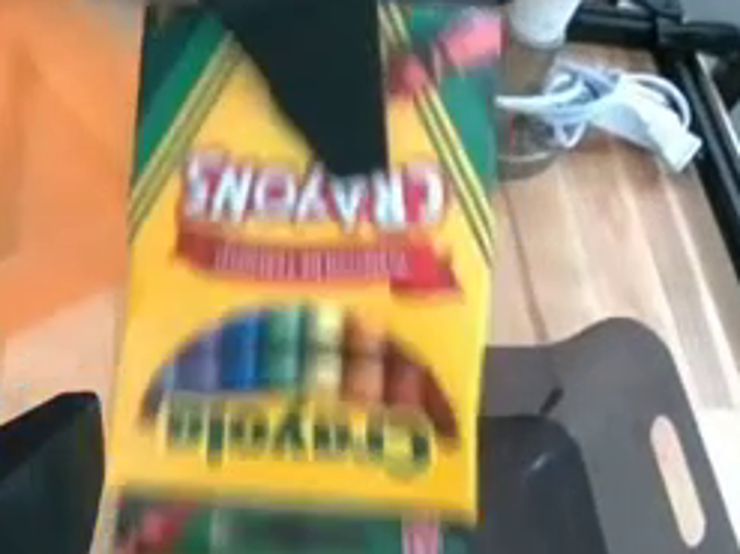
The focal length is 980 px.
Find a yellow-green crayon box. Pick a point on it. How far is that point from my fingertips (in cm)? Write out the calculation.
Where the fingertips would meet: at (455, 442), depth ≈ 10.9 cm
Yellow-green crayon box: at (310, 291), depth ≈ 18.4 cm
Ahead = object depth - fingertip depth = 18.4 - 10.9 = 7.5 cm
Right of the fingertips ≈ -2.0 cm
Down from the fingertips ≈ -1.5 cm
Total distance = sqrt(ahead^2 + right^2 + down^2) = sqrt(7.5^2 + (-2.0)^2 + (-1.5)^2) = 7.9 cm
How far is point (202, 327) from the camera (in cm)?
18.5
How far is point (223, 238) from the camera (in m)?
0.186
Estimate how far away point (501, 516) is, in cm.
45.1
